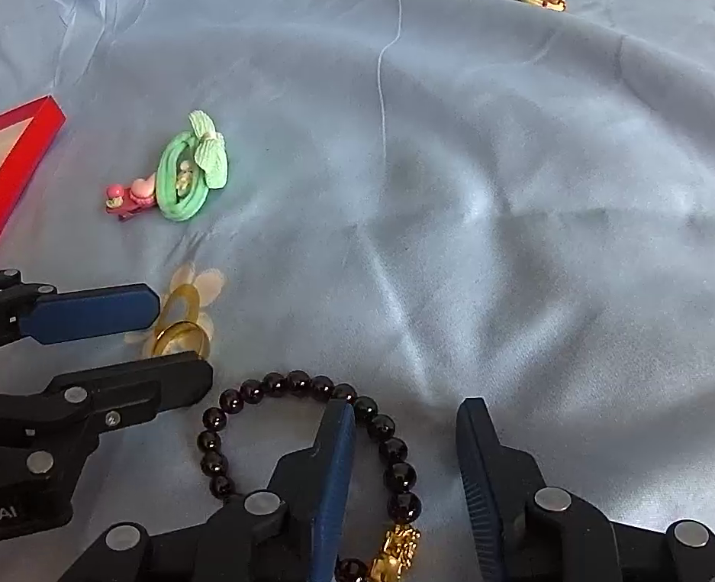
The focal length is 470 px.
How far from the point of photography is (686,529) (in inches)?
2.39

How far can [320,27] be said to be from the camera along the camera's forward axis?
0.244 meters

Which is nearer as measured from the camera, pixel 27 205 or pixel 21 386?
pixel 21 386

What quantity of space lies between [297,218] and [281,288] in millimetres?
32

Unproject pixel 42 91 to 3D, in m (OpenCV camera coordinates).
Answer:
(-0.384, -0.235, 0.433)

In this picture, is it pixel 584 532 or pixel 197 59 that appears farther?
pixel 197 59

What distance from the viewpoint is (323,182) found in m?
0.186

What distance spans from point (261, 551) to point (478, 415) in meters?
0.062

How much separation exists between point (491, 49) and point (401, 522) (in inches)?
7.88

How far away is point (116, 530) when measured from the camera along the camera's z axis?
0.068 meters

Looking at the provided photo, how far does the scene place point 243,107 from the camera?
0.772 feet

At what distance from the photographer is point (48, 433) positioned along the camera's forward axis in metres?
0.097

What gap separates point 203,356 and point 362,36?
0.182 metres

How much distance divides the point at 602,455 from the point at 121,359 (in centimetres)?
16.7

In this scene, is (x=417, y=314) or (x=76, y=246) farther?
(x=76, y=246)

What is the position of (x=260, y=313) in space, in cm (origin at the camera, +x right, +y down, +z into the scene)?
(-3.4, 0.8, 16.0)

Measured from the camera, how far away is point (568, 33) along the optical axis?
0.179 meters

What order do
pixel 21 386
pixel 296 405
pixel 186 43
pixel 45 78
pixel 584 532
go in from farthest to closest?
pixel 45 78 > pixel 186 43 > pixel 21 386 > pixel 296 405 > pixel 584 532

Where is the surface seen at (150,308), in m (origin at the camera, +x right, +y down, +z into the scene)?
(-0.082, 0.007, 0.172)

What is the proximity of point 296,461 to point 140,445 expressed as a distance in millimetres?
77

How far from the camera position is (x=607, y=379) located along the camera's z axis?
108 millimetres

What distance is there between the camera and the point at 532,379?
0.383ft

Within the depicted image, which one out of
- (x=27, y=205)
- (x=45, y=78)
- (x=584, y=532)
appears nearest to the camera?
(x=584, y=532)
